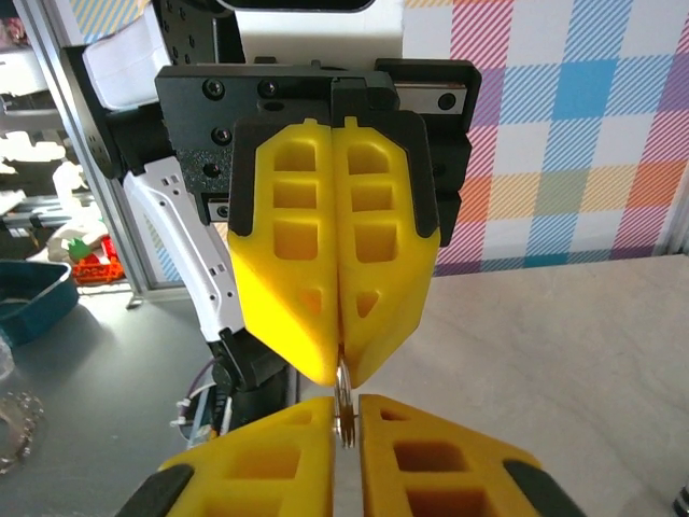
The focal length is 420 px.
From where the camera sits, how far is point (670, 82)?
66.9 cm

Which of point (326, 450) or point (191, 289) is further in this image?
point (191, 289)

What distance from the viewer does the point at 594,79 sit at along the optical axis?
65.7cm

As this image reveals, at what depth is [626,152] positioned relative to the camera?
2.387 feet

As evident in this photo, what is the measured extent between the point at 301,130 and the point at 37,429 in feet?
2.051

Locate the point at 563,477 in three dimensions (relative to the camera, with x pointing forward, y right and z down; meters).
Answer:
(0.445, 0.238, 0.231)

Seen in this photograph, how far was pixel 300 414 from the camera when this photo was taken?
0.270 feet

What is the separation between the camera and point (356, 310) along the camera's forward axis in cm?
9.2

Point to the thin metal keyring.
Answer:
(345, 404)

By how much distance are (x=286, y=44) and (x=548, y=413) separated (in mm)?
528

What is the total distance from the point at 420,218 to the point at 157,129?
1.355ft

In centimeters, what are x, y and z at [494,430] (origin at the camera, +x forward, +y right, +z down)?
(49.9, 18.4, 20.2)

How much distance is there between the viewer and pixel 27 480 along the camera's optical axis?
1.578 ft

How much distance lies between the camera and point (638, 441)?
473 millimetres

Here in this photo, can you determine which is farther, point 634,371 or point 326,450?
point 634,371

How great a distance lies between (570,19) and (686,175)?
1.247 ft

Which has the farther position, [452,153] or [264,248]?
[452,153]

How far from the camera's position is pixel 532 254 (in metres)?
0.830
